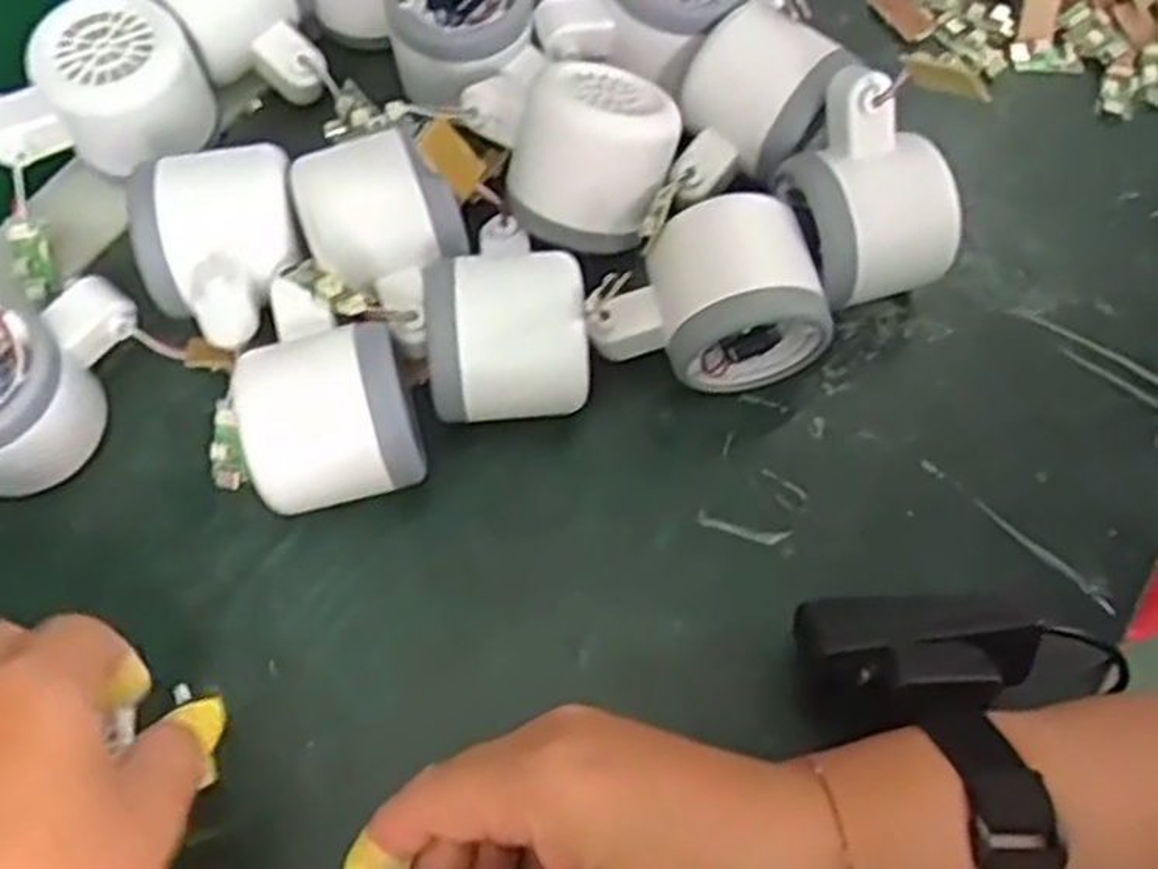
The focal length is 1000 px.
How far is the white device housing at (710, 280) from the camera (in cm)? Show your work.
Edges: (586, 305), (829, 305)
True size ≈ 9.0 cm
Size in pixels = 829 - 586 = 243 px
Distance = focal length · true size / size in pixels = 1000 · 9.0 / 243 = 37.0 cm
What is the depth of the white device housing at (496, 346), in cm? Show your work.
Edges: (506, 256), (506, 420)
True size ≈ 5.9 cm
Size in pixels = 420 - 256 = 164 px
Distance = focal length · true size / size in pixels = 1000 · 5.9 / 164 = 36.0 cm
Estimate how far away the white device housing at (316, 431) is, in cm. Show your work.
Edges: (238, 441), (408, 396)
True size ≈ 6.1 cm
Size in pixels = √((408 - 238)² + (441 - 396)²) = 176 px
Distance = focal length · true size / size in pixels = 1000 · 6.1 / 176 = 34.7 cm
